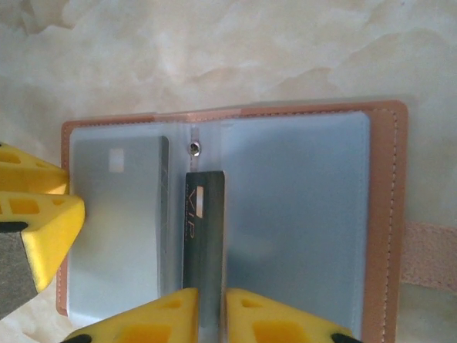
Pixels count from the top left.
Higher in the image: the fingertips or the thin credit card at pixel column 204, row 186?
the thin credit card at pixel column 204, row 186
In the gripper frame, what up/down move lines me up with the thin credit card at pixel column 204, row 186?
up by 28 millimetres
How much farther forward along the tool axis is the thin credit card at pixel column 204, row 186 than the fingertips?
25 millimetres
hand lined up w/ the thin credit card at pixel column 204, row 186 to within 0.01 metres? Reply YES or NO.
NO
